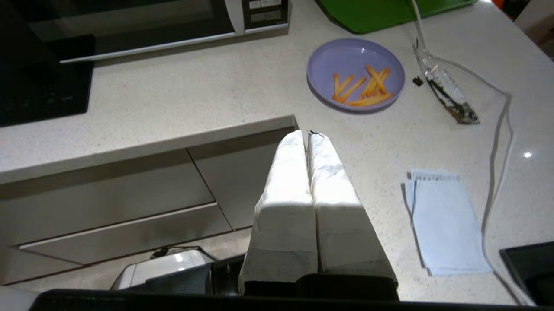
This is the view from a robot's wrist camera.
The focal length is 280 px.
What's the range from the camera to the surface at column 333, row 42?
(A) 1307 mm
(B) 1930 mm
(C) 885 mm
(D) 599 mm
D
Do you think the surface at column 276, row 72 or the surface at column 351, row 143 is closer to the camera?
(A) the surface at column 276, row 72
(B) the surface at column 351, row 143
B
Tell me how far into the scene the surface at column 133, row 43 sits, measured from the camera.
(A) 1377 mm
(B) 556 mm
(C) 353 mm
(D) 875 mm
B
